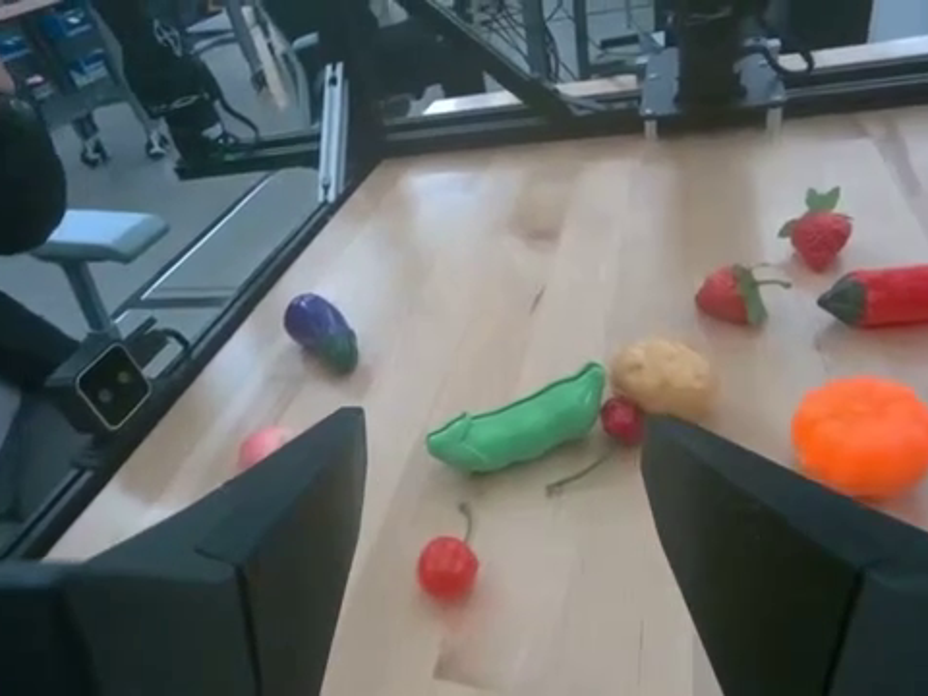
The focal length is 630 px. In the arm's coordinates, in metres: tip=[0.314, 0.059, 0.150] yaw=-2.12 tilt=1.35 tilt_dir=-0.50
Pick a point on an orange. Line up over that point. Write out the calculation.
Orange: at (865, 426)
Going straight down, the gripper lands: below the image
Gap right in the image ≈ 0.134 m
Gap up in the image ≈ 0.108 m
Image right, in the arm's axes = (cos(yaw), sin(yaw)) = (cos(-2.12), sin(-2.12)) = (-0.522, -0.853)
Image up, in the arm's axes = (-sin(yaw), cos(yaw)) = (0.853, -0.522)
Move = gap right · image right + gap up · image up = 0.134 · (-0.522, -0.853) + 0.108 · (0.853, -0.522) = (0.022, -0.171) m
New position = tip + move = (0.314, 0.059) + (0.022, -0.171) = (0.336, -0.112) m
Distance to move = √(0.022² + (-0.171)²) = 0.172 m
Already lined up (within 0.02 m)? 0.172 ≥ 0.02, so no
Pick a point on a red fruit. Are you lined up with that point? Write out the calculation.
Red fruit: at (818, 232)
Going straight down, the gripper lands: below the image
Gap right in the image ≈ 0.198 m
Gap up in the image ≈ 0.278 m
Image right, in the arm's axes = (cos(yaw), sin(yaw)) = (cos(-2.12), sin(-2.12)) = (-0.522, -0.853)
Image up, in the arm's axes = (-sin(yaw), cos(yaw)) = (0.853, -0.522)
Move = gap right · image right + gap up · image up = 0.198 · (-0.522, -0.853) + 0.278 · (0.853, -0.522) = (0.134, -0.314) m
New position = tip + move = (0.314, 0.059) + (0.134, -0.314) = (0.448, -0.255) m
Distance to move = √(0.134² + (-0.314)²) = 0.341 m
Lined up (within 0.02 m)? 0.341 ≥ 0.02, so no
